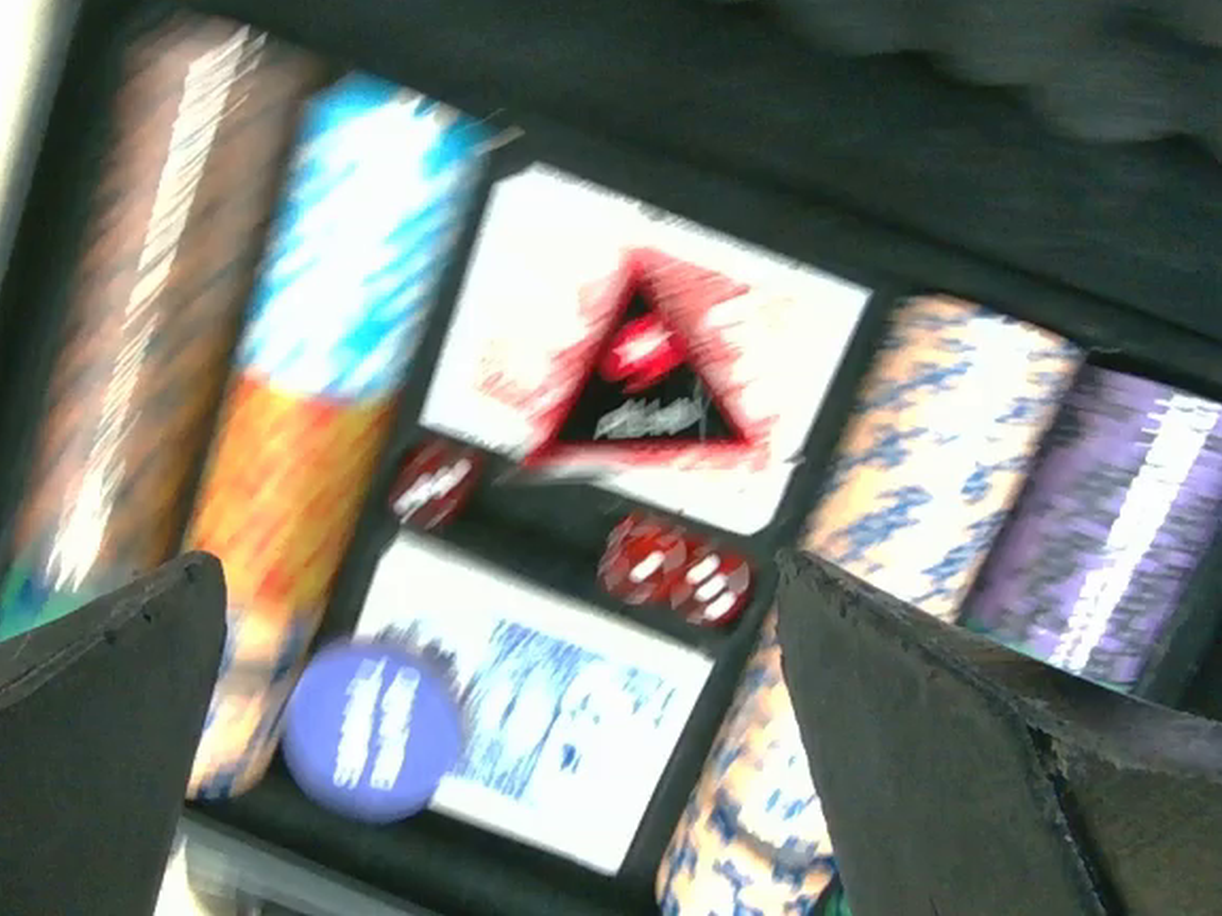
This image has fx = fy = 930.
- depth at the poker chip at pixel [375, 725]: 245 mm
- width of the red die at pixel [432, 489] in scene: 19 mm
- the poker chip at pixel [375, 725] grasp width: 47 mm
